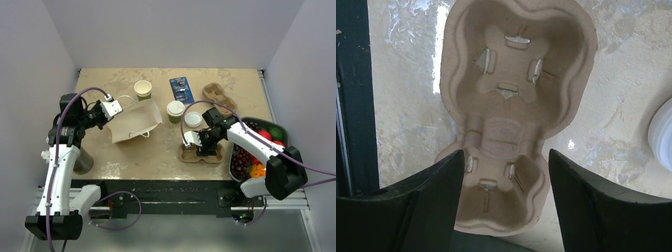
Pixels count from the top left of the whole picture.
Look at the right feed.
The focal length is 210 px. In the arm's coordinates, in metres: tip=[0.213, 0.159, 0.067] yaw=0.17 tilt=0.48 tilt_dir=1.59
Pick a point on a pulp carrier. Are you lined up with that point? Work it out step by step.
Pulp carrier: at (514, 69)
Where the gripper would land: (502, 123)
Error right in the picture ≈ 0.013 m
Error up in the picture ≈ 0.053 m
Picture right, in the arm's axes = (cos(yaw), sin(yaw)) = (cos(0.17), sin(0.17)) = (0.986, 0.169)
Picture up, in the arm's axes = (-sin(yaw), cos(yaw)) = (-0.169, 0.986)
Move = error right · picture right + error up · picture up = 0.013 · (0.986, 0.169) + 0.053 · (-0.169, 0.986) = (0.004, 0.054) m
Target = tip + move = (0.213, 0.159) + (0.004, 0.054) = (0.217, 0.213) m
Length of the move = √(0.004² + 0.054²) = 0.054 m
Lined up (within 0.02 m)? 0.054 ≥ 0.02, so no
